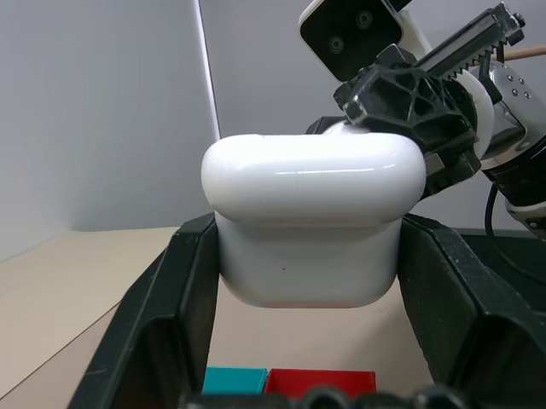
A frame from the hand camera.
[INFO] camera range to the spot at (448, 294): 6.5 cm
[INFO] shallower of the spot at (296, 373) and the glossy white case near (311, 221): the glossy white case near (311, 221)
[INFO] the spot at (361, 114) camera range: 8.6 cm
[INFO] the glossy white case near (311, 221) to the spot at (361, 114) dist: 3.2 cm
